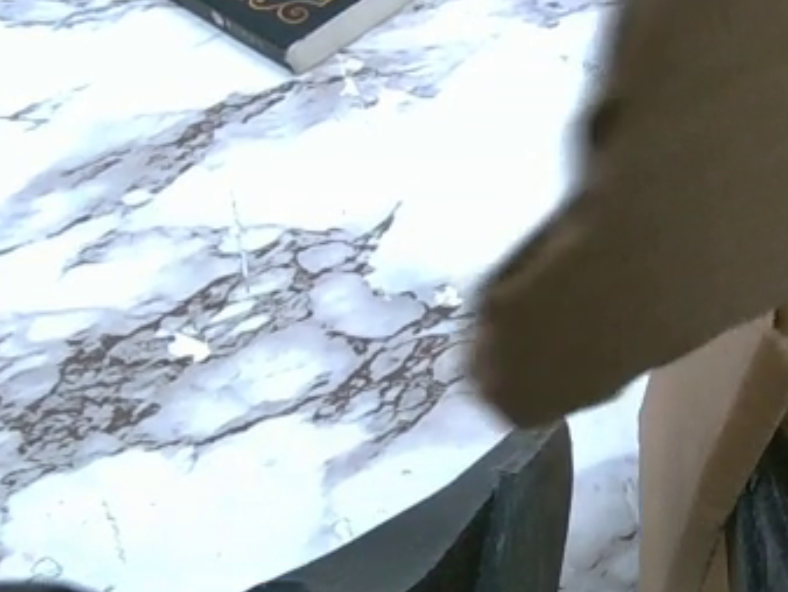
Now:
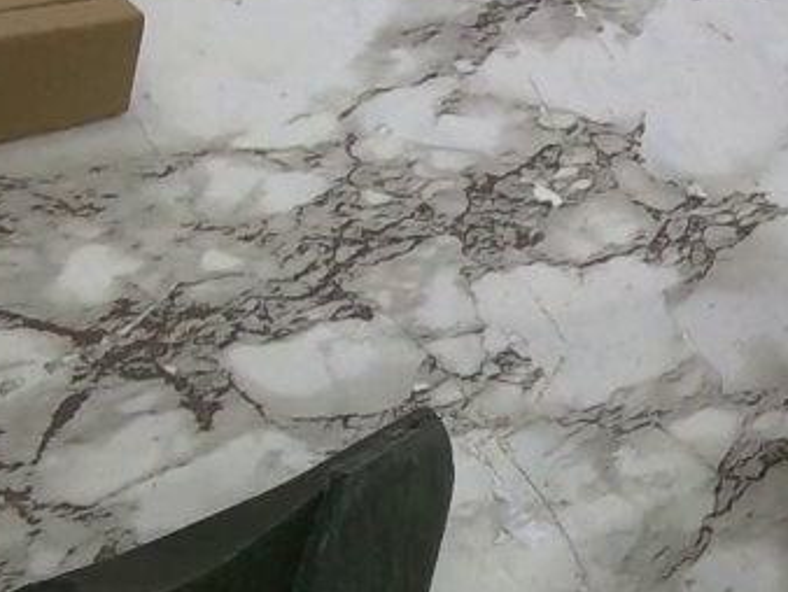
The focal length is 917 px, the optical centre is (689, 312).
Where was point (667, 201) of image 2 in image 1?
[389, 322]
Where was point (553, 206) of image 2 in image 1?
[192, 362]
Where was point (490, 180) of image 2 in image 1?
[107, 343]
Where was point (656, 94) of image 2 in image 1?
[431, 172]
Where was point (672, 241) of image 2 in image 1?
[374, 381]
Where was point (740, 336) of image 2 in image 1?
hidden
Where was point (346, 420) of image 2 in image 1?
out of view
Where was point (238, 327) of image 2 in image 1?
out of view
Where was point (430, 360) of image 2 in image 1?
out of view
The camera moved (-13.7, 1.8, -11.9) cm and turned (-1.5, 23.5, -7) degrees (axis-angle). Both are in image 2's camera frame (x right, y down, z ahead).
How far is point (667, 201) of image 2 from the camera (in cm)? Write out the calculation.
In image 1: (389, 322)
Lens distortion: small
Corrected for the turn = (389, 322) rotated by (1.5, -23.5, 7) degrees = (-122, 223)
Disparity in x = -122 − 667 = -789 px
Pixels from centre = -122 − 689 = -811 px
Depth = (focal length × move right − pixels from centre × move ahead) ÷ disparity = (917 × (-13.7) − (-811) × (-11.9)) ÷ (-789) = (-12562.9 − 9650.9) ÷ (-789) = -22213.8 ÷ (-789) = 28.2 cm
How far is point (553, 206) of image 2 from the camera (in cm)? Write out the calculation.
In image 1: (192, 362)
Lens distortion: small
Corrected for the turn = (192, 362) rotated by (1.5, -23.5, 7) degrees = (-484, 237)
Disparity in x = -484 − 553 = -1037 px
Pixels from centre = -484 − 689 = -1173 px
Depth = (focal length × move right − pixels from centre × move ahead) ÷ disparity = (917 × (-13.7) − (-1173) × (-11.9)) ÷ (-1037) = (-12562.9 − 13958.7) ÷ (-1037) = -26521.6 ÷ (-1037) = 25.6 cm
